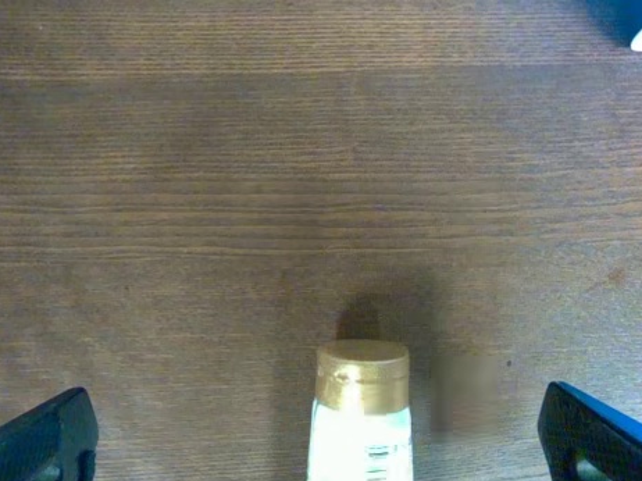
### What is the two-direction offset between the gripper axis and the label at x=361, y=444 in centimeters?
2.0cm right, then 10.4cm down

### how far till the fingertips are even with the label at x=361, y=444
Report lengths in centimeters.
8.1cm

